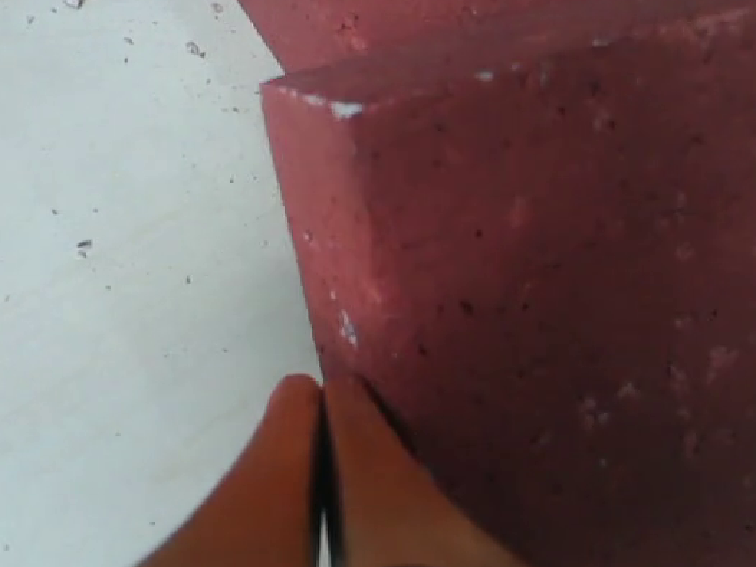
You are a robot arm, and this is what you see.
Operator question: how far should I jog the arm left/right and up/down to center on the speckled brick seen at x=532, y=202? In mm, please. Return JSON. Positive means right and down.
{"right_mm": 28, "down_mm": -43}
